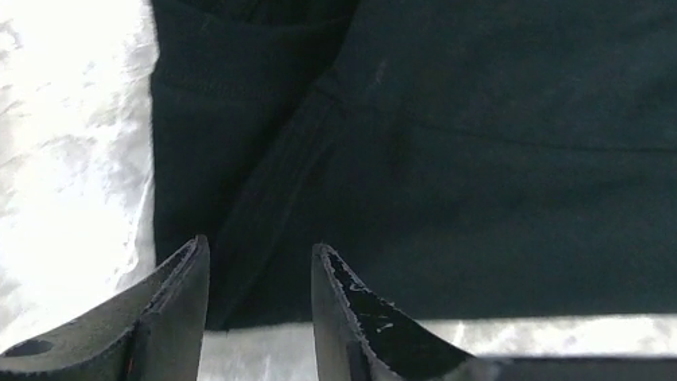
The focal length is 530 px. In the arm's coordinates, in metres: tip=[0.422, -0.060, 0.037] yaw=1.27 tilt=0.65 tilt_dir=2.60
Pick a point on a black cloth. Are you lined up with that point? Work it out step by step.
Black cloth: pixel (436, 73)
Spot straight below the gripper: (251, 232)
Offset right in the image: about 0.058 m
Offset up in the image: about 0.049 m
Image right, in the arm's axes = (cos(yaw), sin(yaw)) = (cos(1.27), sin(1.27)) = (0.296, 0.955)
Image up, in the arm's axes = (-sin(yaw), cos(yaw)) = (-0.955, 0.296)
Move = offset right * image right + offset up * image up = 0.058 * (0.296, 0.955) + 0.049 * (-0.955, 0.296) = (-0.030, 0.070) m
New position = tip + move = (0.422, -0.060) + (-0.030, 0.070) = (0.392, 0.010) m
Length of the move = sqrt((-0.030)^2 + 0.070^2) = 0.076 m
Lined up (within 0.02 m)? 0.076 >= 0.02, so no
